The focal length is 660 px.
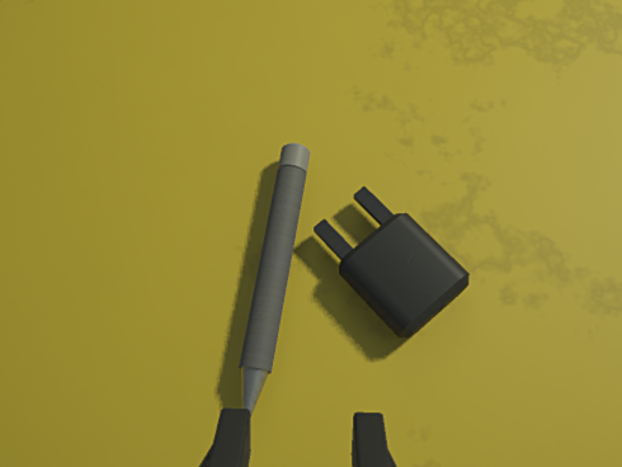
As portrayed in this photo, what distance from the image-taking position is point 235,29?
32.1 cm

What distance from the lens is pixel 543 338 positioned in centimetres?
25.3

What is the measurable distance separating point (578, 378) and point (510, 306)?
0.118 ft

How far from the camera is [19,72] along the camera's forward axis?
0.322 m

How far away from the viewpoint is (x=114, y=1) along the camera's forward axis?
33.4 cm

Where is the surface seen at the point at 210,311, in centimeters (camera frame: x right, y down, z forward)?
(-4.1, 3.2, 26.8)

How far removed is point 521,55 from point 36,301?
0.788 ft

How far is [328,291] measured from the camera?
26.7 centimetres

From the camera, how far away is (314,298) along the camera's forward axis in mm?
266

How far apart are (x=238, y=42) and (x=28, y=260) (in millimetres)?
140

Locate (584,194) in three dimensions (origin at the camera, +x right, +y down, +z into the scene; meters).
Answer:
(0.114, -0.016, 0.274)

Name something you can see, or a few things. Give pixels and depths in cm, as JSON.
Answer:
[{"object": "marker", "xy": [273, 273], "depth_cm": 25.8}, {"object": "charger", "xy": [396, 268], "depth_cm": 25.3}]

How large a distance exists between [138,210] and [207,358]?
7.4 centimetres

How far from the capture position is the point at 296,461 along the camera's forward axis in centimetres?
24.3

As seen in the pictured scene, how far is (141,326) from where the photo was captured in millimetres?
268
